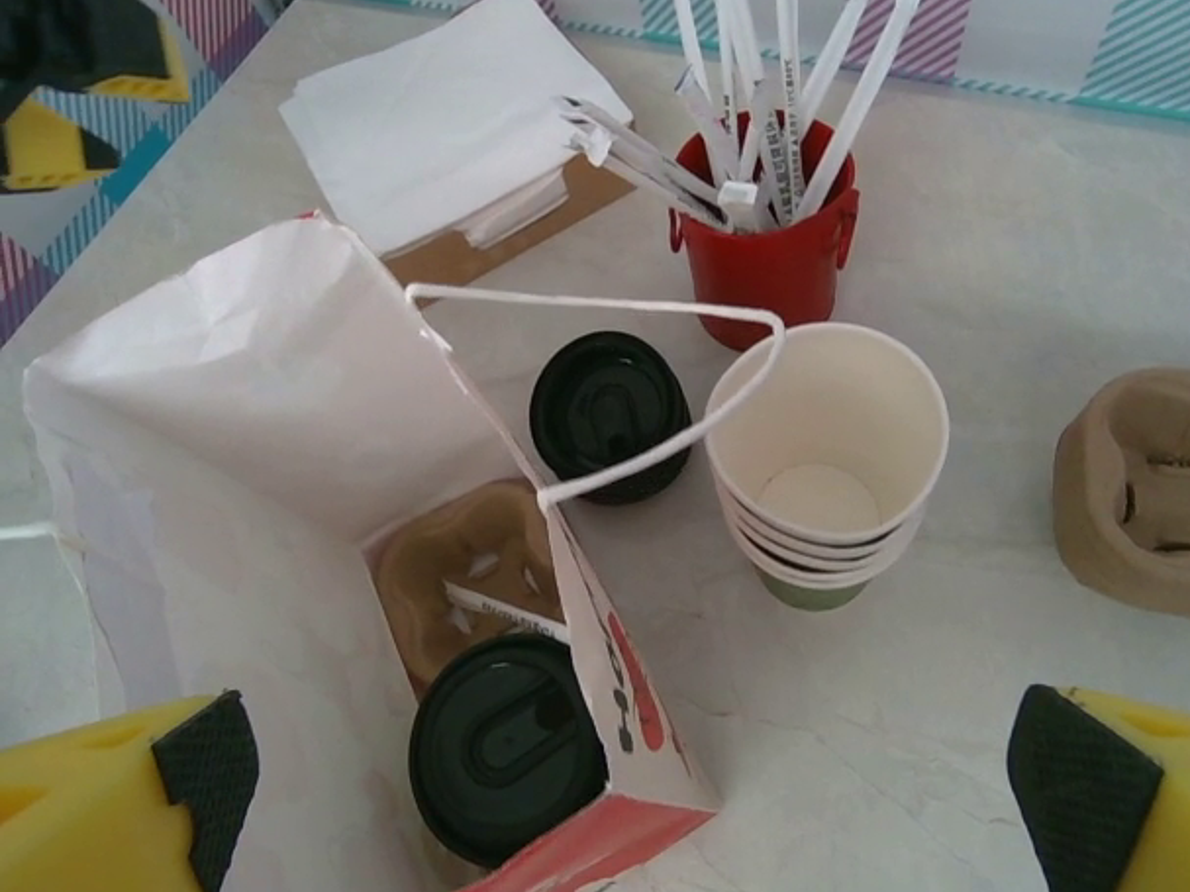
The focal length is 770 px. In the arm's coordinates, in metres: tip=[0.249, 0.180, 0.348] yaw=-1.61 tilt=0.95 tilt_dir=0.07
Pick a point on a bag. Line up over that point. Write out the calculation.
Bag: pixel (267, 410)
Where the gripper would land: (732, 820)
Error right in the image ≈ -0.170 m
Error up in the image ≈ 0.145 m
Image right, in the arm's axes = (cos(yaw), sin(yaw)) = (cos(-1.61), sin(-1.61)) = (-0.039, -0.999)
Image up, in the arm's axes = (-sin(yaw), cos(yaw)) = (0.999, -0.039)
Move = error right × image right + error up × image up = -0.170 × (-0.039, -0.999) + 0.145 × (0.999, -0.039) = (0.151, 0.164) m
Target = tip + move = (0.249, 0.180) + (0.151, 0.164) = (0.400, 0.344) m
Distance to move = √(0.151² + 0.164²) = 0.223 m
Lined up to begin with (within 0.02 m)? 0.223 ≥ 0.02, so no
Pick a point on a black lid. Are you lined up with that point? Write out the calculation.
Black lid: pixel (506, 761)
Where the gripper would land: (732, 820)
Error right in the image ≈ -0.080 m
Error up in the image ≈ 0.018 m
Image right, in the arm's axes = (cos(yaw), sin(yaw)) = (cos(-1.61), sin(-1.61)) = (-0.039, -0.999)
Image up, in the arm's axes = (-sin(yaw), cos(yaw)) = (0.999, -0.039)
Move = error right × image right + error up × image up = -0.080 × (-0.039, -0.999) + 0.018 × (0.999, -0.039) = (0.021, 0.079) m
Target = tip + move = (0.249, 0.180) + (0.021, 0.079) = (0.270, 0.259) m
Distance to move = √(0.021² + 0.079²) = 0.082 m
Lined up (within 0.02 m)? 0.082 ≥ 0.02, so no
